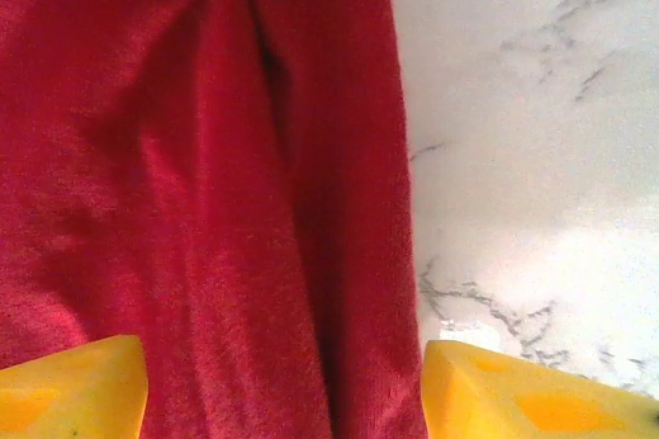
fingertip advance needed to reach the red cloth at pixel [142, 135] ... 5cm
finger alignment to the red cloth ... left: 4cm, up: 3cm
